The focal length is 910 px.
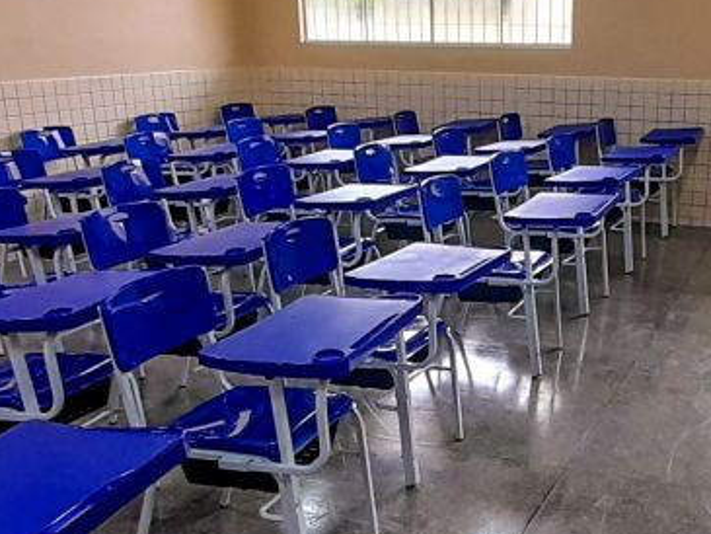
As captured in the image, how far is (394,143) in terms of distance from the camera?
6.34 metres

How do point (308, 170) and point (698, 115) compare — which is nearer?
point (308, 170)

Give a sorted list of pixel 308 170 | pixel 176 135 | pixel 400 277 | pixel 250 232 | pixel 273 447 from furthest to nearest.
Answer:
pixel 176 135, pixel 308 170, pixel 250 232, pixel 400 277, pixel 273 447

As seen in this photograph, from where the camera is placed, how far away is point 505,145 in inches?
253

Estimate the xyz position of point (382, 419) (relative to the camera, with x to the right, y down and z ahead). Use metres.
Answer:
(0.11, 0.64, 3.76)

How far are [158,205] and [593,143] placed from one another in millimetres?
4621

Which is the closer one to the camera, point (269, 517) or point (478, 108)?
point (269, 517)

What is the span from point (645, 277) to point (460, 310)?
141cm

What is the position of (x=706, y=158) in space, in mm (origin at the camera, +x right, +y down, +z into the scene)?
(2739, -843, 7459)

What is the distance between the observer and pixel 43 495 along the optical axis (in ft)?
4.73

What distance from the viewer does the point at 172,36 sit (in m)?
8.07

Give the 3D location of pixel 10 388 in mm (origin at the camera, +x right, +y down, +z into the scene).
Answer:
(-1091, 384, 2767)

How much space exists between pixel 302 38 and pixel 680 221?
150 inches

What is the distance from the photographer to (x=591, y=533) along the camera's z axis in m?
2.91

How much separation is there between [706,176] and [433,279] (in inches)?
201

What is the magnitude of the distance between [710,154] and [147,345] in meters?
6.06

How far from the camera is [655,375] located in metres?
4.25

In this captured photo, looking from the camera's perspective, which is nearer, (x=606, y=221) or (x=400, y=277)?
(x=400, y=277)

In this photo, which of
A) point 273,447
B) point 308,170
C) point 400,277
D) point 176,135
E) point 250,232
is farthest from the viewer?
point 176,135

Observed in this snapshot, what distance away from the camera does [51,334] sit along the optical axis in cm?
257

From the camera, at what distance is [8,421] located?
104 inches

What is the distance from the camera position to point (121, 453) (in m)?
1.60

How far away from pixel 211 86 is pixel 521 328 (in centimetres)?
477
